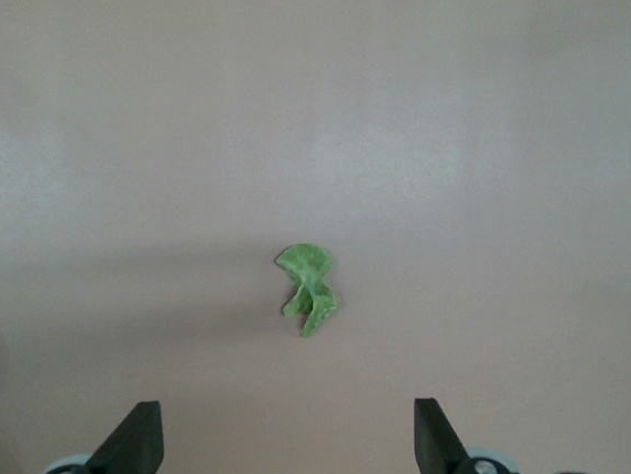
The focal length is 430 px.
Point (421, 274) — depth?
Roughly 605mm
how far away is point (153, 373) from the camera in this shot
Roughly 611mm
what is distance of point (74, 157) to the camera
Roughly 583mm
Along the viewing direction, how far away is point (262, 52)?
Roughly 575mm
I want to know how far point (70, 262) is from the camera.
Roughly 595mm
depth from camera for point (511, 109)
Roughly 586mm
What's the camera depth reading for point (261, 60)?
Roughly 576mm
